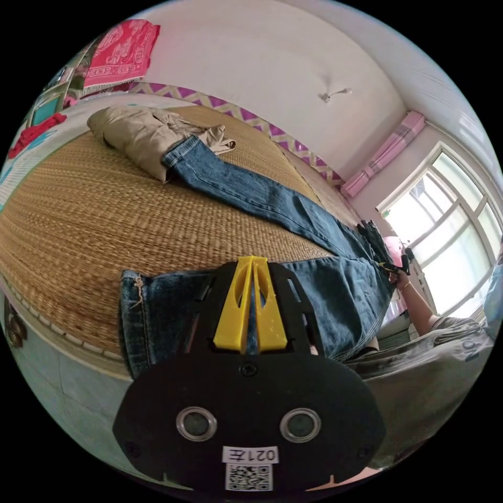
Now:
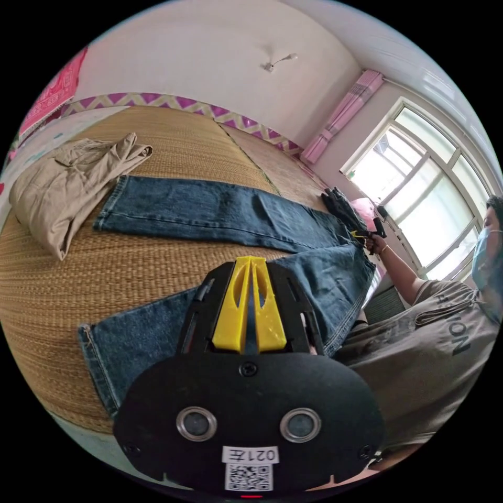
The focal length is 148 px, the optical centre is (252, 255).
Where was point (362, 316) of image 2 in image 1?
[375, 345]
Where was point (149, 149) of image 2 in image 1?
[232, 143]
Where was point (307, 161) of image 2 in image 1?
[347, 193]
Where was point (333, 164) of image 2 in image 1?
[370, 201]
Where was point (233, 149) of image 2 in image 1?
[290, 166]
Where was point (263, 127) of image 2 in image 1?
[312, 154]
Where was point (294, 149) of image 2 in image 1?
[337, 180]
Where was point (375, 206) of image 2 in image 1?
[404, 246]
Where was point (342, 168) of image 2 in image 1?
[378, 206]
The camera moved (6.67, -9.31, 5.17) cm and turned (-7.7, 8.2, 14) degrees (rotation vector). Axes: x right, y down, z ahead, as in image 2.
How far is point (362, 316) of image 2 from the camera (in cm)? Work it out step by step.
Same point in image 1: (375, 345)
Lens distortion: too large to triangulate
Estimated depth ≈ 62.5 cm
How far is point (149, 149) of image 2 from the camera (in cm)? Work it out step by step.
Same point in image 1: (232, 143)
Lens distortion: too large to triangulate
Estimated depth ≈ 27.5 cm
